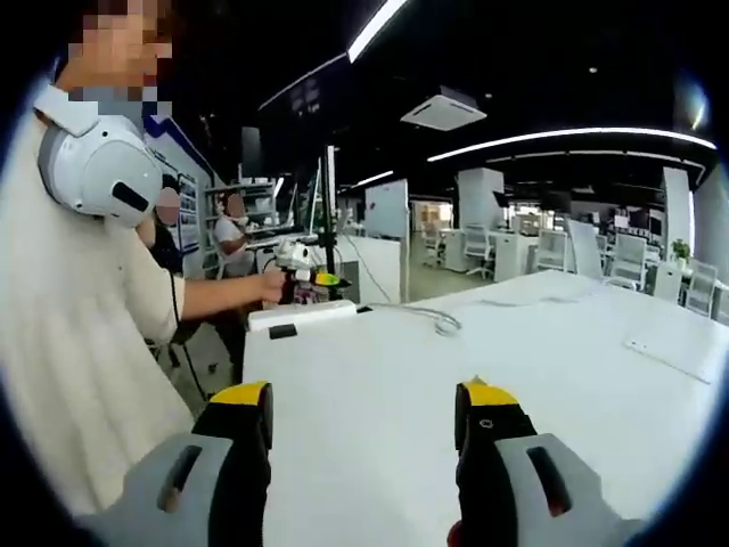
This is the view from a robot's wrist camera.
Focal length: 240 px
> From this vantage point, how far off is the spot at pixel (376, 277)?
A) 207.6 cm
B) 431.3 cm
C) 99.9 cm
A
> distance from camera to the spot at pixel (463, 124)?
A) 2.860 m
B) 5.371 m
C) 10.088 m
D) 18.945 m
A
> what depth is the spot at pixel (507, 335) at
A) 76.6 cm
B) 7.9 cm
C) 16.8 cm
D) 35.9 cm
D
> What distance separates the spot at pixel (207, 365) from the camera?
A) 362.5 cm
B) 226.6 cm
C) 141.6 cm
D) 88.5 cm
C
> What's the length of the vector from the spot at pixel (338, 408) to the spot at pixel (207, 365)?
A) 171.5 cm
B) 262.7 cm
A
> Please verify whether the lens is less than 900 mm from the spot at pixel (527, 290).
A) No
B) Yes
B
